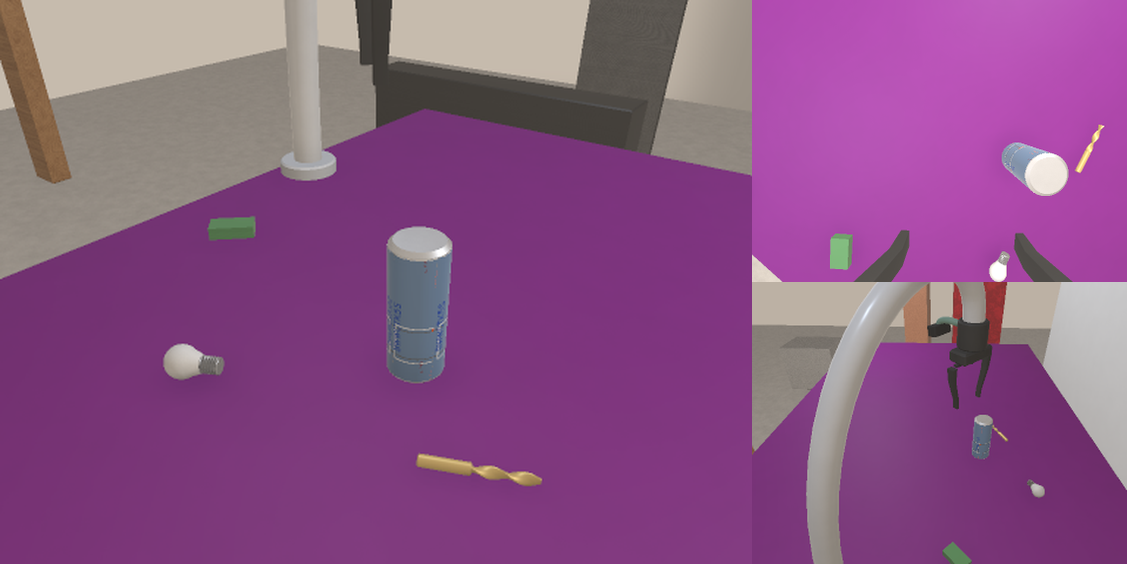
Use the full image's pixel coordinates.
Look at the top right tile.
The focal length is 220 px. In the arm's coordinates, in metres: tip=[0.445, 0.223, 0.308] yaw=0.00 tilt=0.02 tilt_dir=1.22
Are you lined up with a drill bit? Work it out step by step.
Drill bit: at (1089, 150)
Going straight down, the gripper lands at: (955, 166)
Offset right in the image ~ 0.236 m
Offset up in the image ~ 0.040 m
Image right, in the arm's axes = (cos(yaw), sin(yaw)) = (cos(0.00), sin(0.00)) = (1.000, 0.000)
Image up, in the arm's axes = (-sin(yaw), cos(yaw)) = (0.000, 1.000)
Move = offset right * image right + offset up * image up = 0.236 * (1.000, 0.000) + 0.040 * (0.000, 1.000) = (0.236, 0.040) m
Goal = tip + move = (0.445, 0.223) + (0.236, 0.040) = (0.681, 0.263) m
Length of the move = sqrt(0.236**2 + 0.040**2) = 0.239 m
Lined up (within 0.02 m)? 0.239 >= 0.02, so no
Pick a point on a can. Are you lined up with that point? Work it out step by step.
Can: at (1035, 168)
Going straight down, the gripper lands at: (955, 166)
Offset right in the image ~ 0.091 m
Offset up in the image ~ 0.030 m
Image right, in the arm's axes = (cos(yaw), sin(yaw)) = (cos(0.00), sin(0.00)) = (1.000, 0.000)
Image up, in the arm's axes = (-sin(yaw), cos(yaw)) = (0.000, 1.000)
Move = offset right * image right + offset up * image up = 0.091 * (1.000, 0.000) + 0.030 * (0.000, 1.000) = (0.091, 0.030) m
Goal = tip + move = (0.445, 0.223) + (0.091, 0.030) = (0.536, 0.253) m
Length of the move = sqrt(0.091**2 + 0.030**2) = 0.096 m
Lined up (within 0.02 m)? 0.096 >= 0.02, so no
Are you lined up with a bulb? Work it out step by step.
Bulb: at (1000, 267)
Going straight down, the gripper lands at: (955, 166)
Offset right in the image ~ 0.087 m
Offset up in the image ~ -0.174 m
Image right, in the arm's axes = (cos(yaw), sin(yaw)) = (cos(0.00), sin(0.00)) = (1.000, 0.000)
Image up, in the arm's axes = (-sin(yaw), cos(yaw)) = (0.000, 1.000)
Move = offset right * image right + offset up * image up = 0.087 * (1.000, 0.000) + (-0.174) * (0.000, 1.000) = (0.087, -0.174) m
Goal = tip + move = (0.445, 0.223) + (0.087, -0.174) = (0.532, 0.049) m
Length of the move = sqrt(0.087**2 + (-0.174)**2) = 0.195 m
Lined up (within 0.02 m)? 0.195 >= 0.02, so no
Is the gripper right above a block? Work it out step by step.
Block: at (841, 251)
Going straight down, the gripper lands at: (955, 166)
Offset right in the image ~ -0.193 m
Offset up in the image ~ -0.156 m
Image right, in the arm's axes = (cos(yaw), sin(yaw)) = (cos(0.00), sin(0.00)) = (1.000, 0.000)
Image up, in the arm's axes = (-sin(yaw), cos(yaw)) = (0.000, 1.000)
Move = offset right * image right + offset up * image up = -0.193 * (1.000, 0.000) + (-0.156) * (0.000, 1.000) = (-0.193, -0.156) m
Goal = tip + move = (0.445, 0.223) + (-0.193, -0.156) = (0.252, 0.067) m
Length of the move = sqrt((-0.193)**2 + (-0.156)**2) = 0.248 m
Lined up (within 0.02 m)? 0.248 >= 0.02, so no
